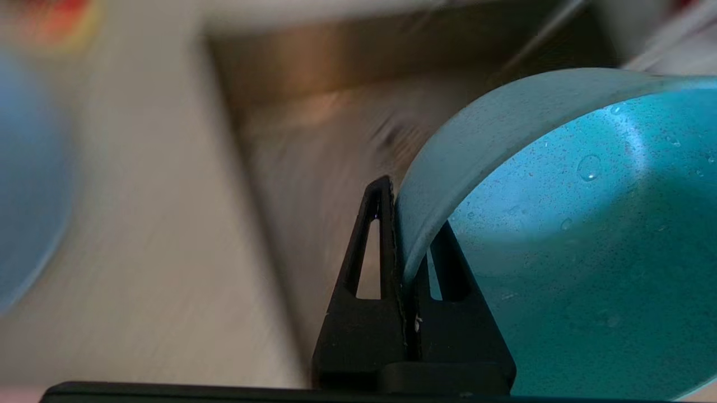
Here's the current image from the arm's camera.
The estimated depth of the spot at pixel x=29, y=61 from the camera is 0.296m.
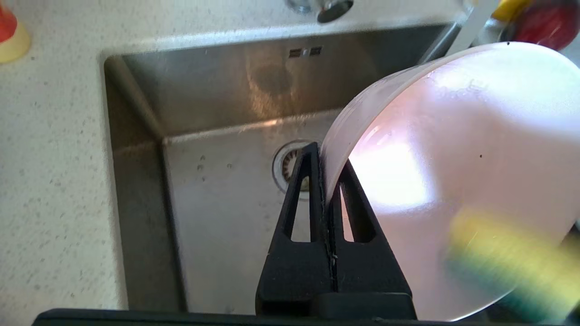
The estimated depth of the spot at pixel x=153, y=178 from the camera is 0.432m.
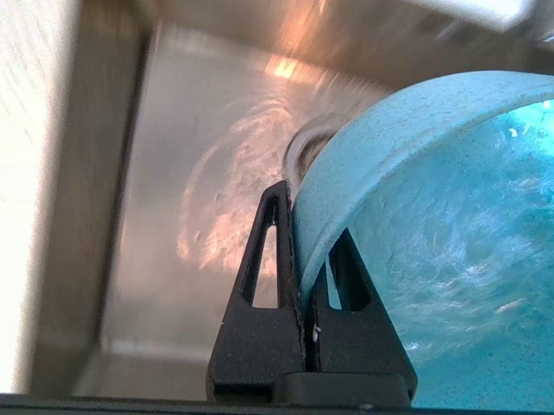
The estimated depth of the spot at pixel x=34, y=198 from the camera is 0.202m.
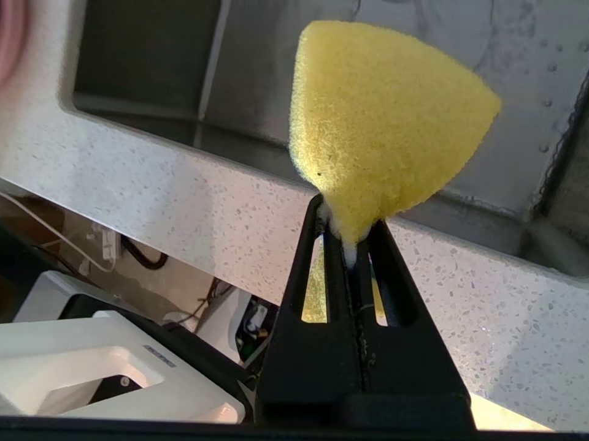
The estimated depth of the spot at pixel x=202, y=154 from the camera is 0.352m.
